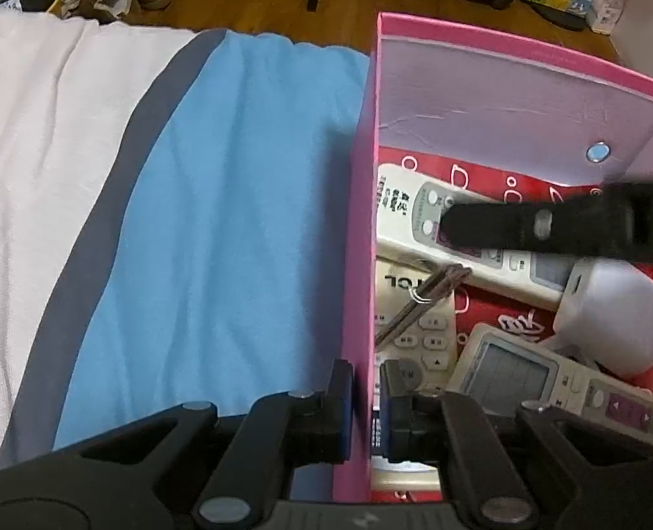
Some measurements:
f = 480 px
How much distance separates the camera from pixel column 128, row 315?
24.2 centimeters

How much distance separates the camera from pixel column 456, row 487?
6.8 centimeters

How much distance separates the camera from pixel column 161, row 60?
35.0 centimeters

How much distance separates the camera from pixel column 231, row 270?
26.3 centimeters

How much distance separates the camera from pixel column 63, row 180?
28.0 centimeters

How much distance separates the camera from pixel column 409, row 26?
23.1 centimeters

